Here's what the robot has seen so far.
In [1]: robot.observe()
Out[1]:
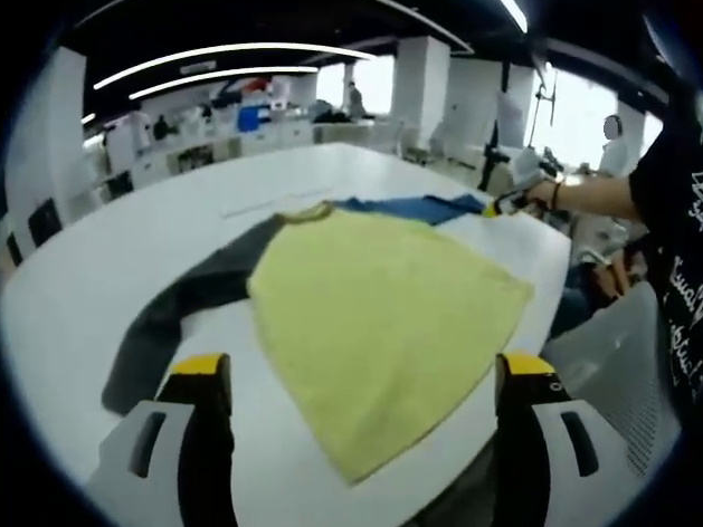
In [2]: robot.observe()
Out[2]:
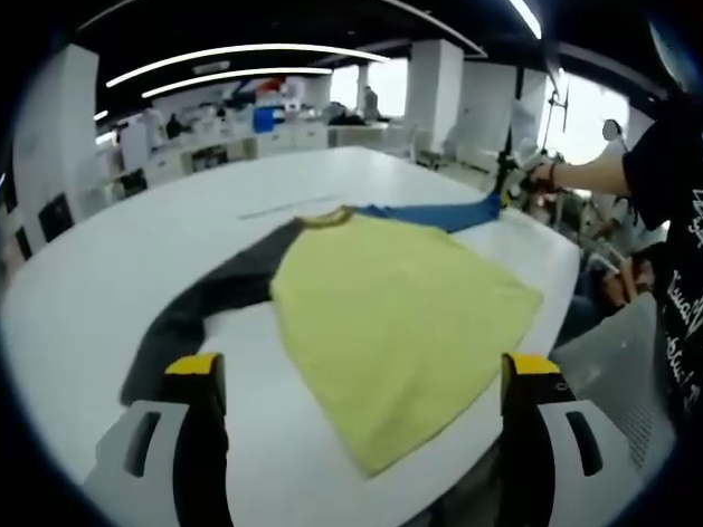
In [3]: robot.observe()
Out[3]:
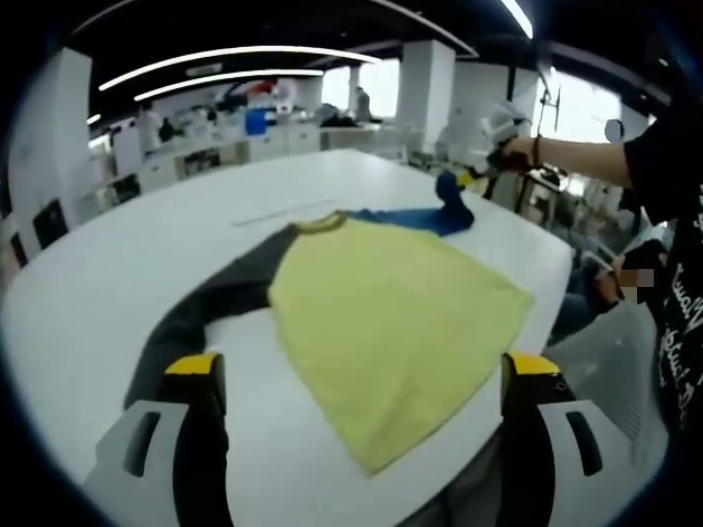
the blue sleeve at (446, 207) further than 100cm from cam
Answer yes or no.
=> No.
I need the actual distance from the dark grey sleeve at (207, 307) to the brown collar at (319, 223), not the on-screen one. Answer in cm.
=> Roughly 28cm.
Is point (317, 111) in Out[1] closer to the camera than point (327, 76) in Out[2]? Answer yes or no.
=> Yes.
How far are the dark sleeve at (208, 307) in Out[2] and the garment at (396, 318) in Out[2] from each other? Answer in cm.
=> Roughly 25cm.
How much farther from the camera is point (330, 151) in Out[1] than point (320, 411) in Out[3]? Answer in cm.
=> 80cm.
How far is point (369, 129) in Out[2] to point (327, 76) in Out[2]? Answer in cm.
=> Roughly 448cm.
